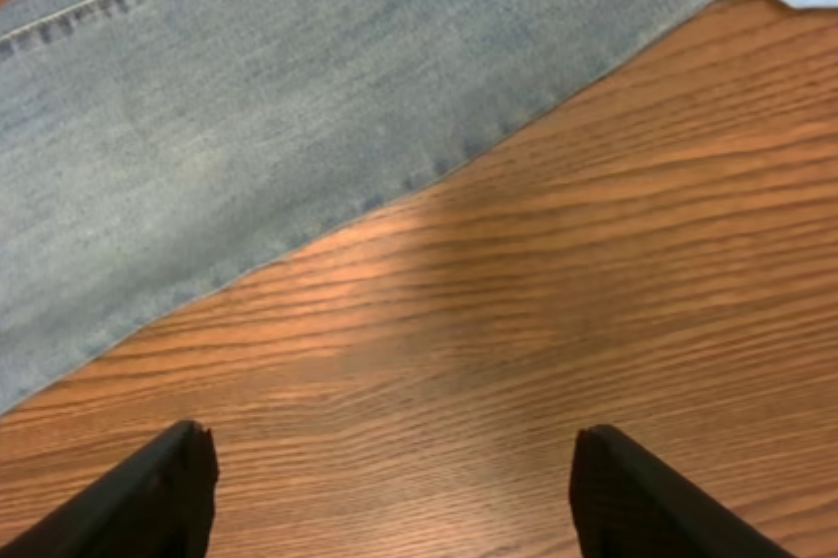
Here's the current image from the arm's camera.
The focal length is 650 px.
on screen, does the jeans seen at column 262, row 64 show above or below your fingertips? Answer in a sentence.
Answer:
In the picture, the jeans seen at column 262, row 64 is above the fingertips.
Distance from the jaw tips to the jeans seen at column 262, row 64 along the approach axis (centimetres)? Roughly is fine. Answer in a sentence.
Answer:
Depth-wise, along the approach, the jeans seen at column 262, row 64 lies in front of the fingers by 22cm.
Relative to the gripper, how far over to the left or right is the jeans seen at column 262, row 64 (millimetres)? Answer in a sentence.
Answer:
The arm's lateral step to align the jaws with the jeans seen at column 262, row 64 is 59mm to the left.
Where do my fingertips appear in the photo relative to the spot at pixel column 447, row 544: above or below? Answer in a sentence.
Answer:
In the photo, the fingertips are above the spot at pixel column 447, row 544.
